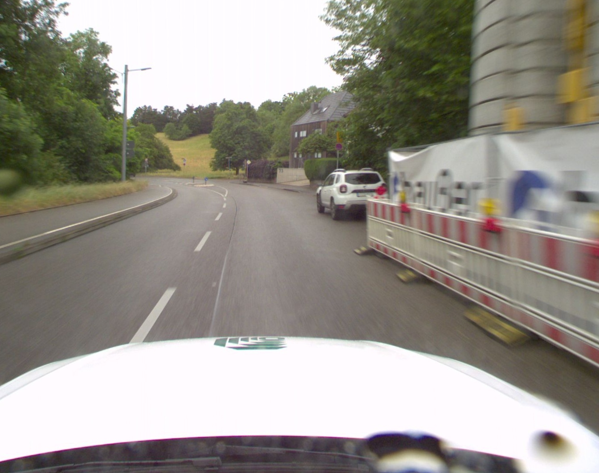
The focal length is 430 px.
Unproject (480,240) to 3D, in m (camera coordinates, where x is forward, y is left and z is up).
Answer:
(4.88, -1.86, 0.00)

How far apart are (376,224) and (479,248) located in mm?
3288

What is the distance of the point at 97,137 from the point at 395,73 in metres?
19.6

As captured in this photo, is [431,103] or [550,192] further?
[431,103]

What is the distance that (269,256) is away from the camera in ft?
26.8

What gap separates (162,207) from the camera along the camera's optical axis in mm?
19792

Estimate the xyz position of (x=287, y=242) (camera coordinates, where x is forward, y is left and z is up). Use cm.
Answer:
(975, 33, -9)

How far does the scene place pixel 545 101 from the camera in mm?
4772

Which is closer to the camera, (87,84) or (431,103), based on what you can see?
(431,103)

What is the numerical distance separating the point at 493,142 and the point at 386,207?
3.03 metres

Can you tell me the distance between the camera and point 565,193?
377 cm

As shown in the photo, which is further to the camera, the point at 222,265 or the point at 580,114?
the point at 222,265

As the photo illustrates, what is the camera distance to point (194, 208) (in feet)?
64.4

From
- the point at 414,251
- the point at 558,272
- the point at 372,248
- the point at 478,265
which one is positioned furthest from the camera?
the point at 372,248

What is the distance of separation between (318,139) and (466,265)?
1301 inches

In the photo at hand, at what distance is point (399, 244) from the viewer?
719cm

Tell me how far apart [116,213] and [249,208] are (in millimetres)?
6330

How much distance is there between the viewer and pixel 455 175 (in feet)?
18.1

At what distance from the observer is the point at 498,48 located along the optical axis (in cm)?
487

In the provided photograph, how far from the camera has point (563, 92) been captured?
4.57 meters

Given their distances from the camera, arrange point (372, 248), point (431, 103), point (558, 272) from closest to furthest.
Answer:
point (558, 272) → point (372, 248) → point (431, 103)

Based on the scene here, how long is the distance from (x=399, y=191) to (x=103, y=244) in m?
6.67

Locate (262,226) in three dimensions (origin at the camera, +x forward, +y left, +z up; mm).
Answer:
(12660, 1128, 325)
